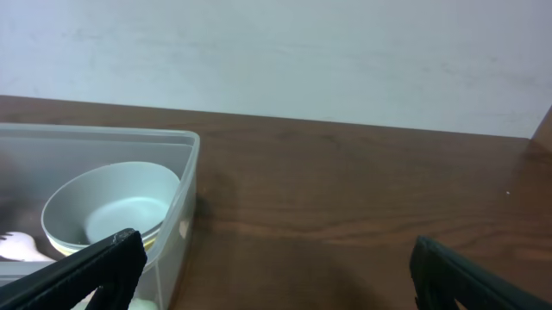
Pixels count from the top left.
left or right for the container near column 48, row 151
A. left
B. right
A. left
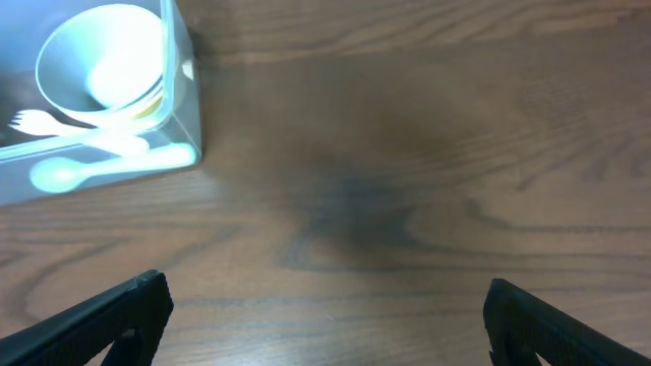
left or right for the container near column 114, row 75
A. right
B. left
B. left
